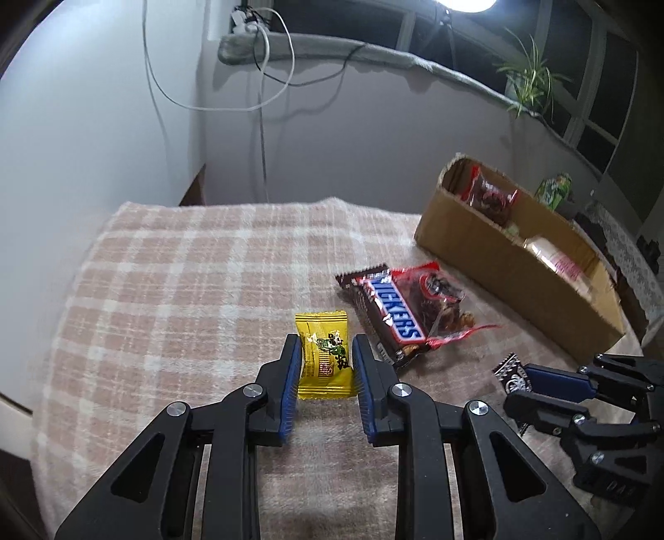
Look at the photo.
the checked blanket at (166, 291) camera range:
156 mm
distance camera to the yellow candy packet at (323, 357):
107 mm
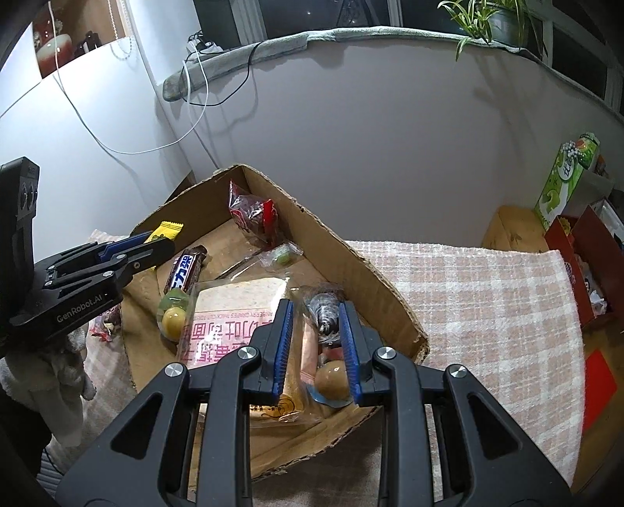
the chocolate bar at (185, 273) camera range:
208 mm
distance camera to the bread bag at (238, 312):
158 mm
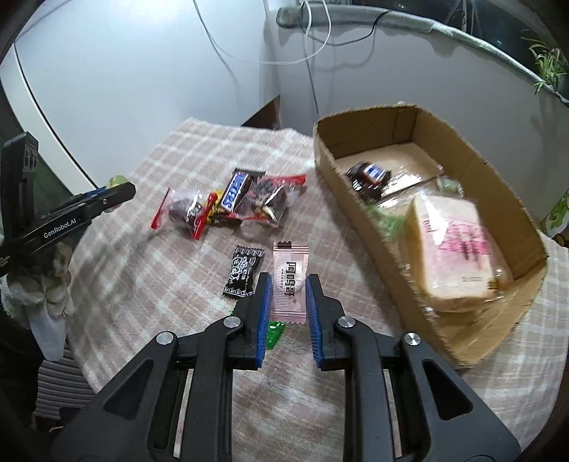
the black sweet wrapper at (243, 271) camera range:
190 mm
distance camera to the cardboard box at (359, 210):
161 mm
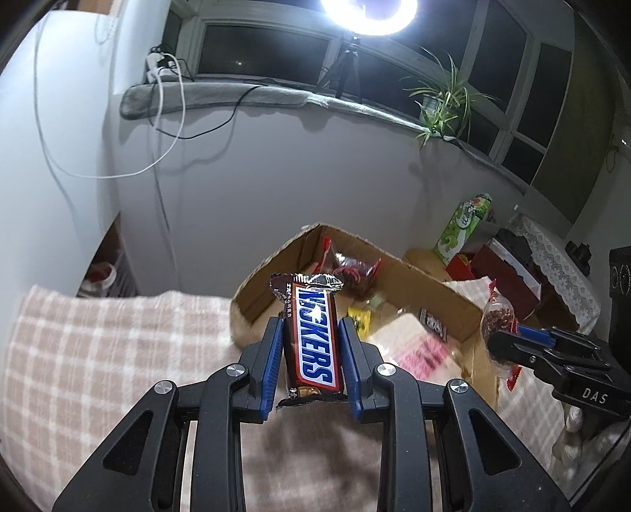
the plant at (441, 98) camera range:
497 mm
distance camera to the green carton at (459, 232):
794 mm
